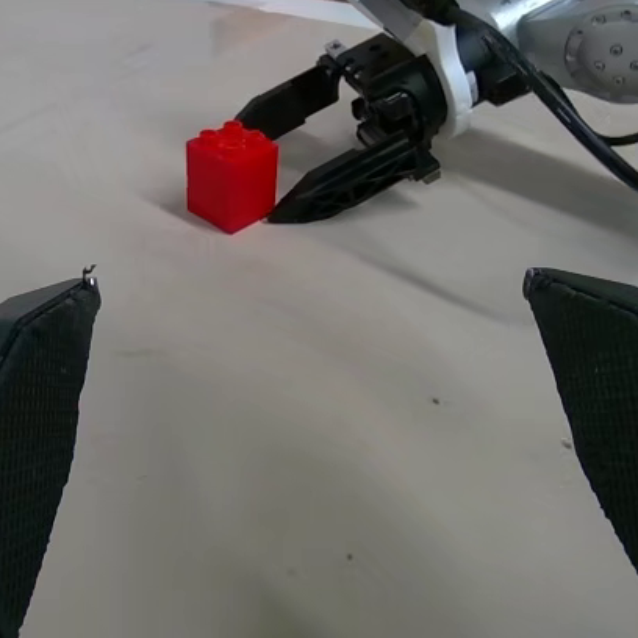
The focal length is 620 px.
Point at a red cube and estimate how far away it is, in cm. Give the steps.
Pixel: (230, 160)
Opposite edges: (232, 122), (232, 232)
Apparent size = 232 − 122 = 110 px
Actual size ≈ 5.3 cm
Depth = focal length × actual size / apparent size = 620 × 5.3 / 110 = 29.9 cm
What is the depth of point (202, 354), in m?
0.239
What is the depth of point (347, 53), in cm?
33.4
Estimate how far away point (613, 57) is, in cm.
28.4
